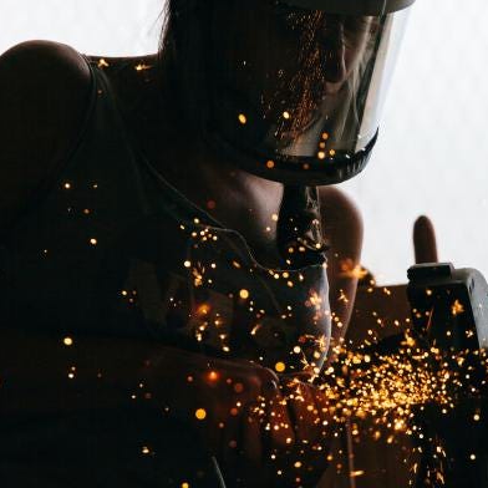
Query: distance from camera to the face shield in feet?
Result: Roughly 5.0 feet from the viewpoint.
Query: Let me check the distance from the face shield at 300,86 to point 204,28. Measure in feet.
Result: Roughly 0.4 feet in a straight line.
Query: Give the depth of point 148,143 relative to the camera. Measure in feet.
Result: 5.2 feet from the camera.
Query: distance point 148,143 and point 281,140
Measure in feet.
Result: Around 0.5 feet.
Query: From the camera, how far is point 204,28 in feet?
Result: Approximately 5.0 feet.
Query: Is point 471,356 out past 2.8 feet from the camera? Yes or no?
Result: yes
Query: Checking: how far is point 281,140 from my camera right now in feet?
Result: Estimated at 5.1 feet.
